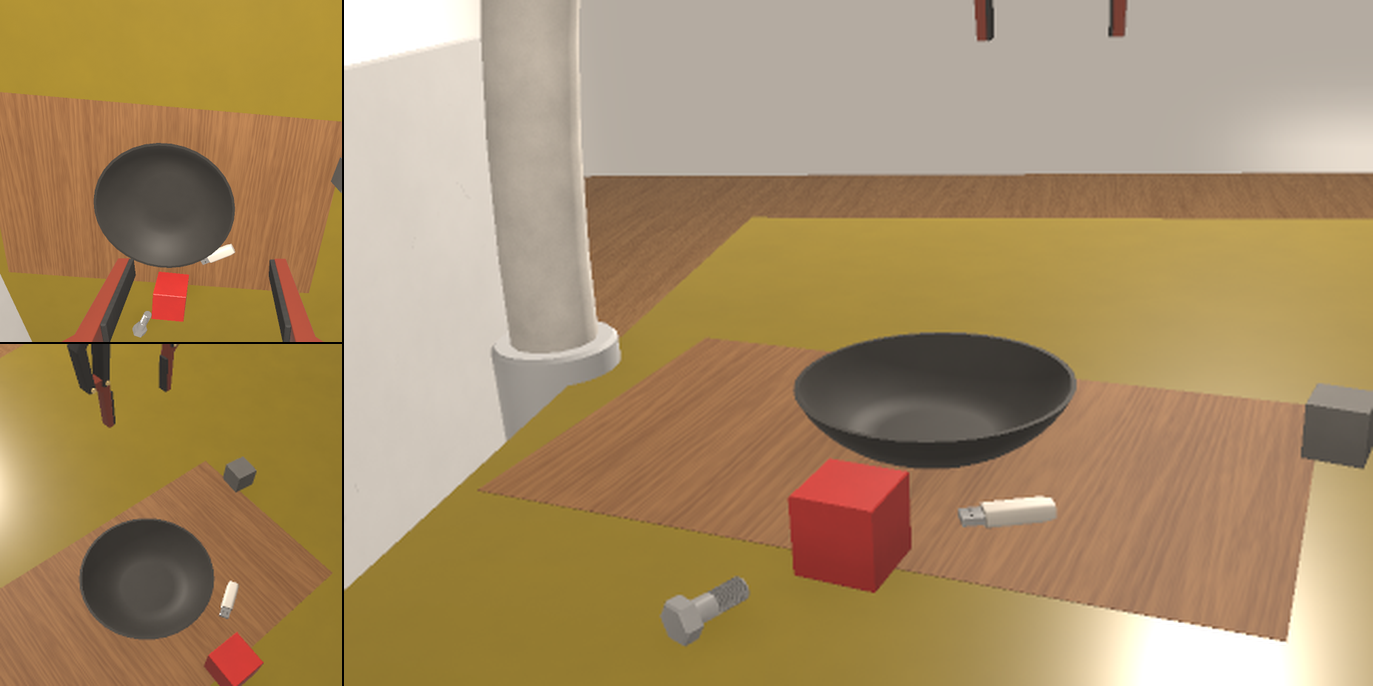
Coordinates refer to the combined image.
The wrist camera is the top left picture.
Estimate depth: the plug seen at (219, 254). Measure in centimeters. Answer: I'd estimate 41 centimetres.
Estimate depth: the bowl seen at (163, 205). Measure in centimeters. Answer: I'd estimate 39 centimetres.
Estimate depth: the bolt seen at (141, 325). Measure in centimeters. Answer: I'd estimate 45 centimetres.
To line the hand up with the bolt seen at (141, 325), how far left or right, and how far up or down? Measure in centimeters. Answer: The offset is 11 centimetres to the left and 28 centimetres down.
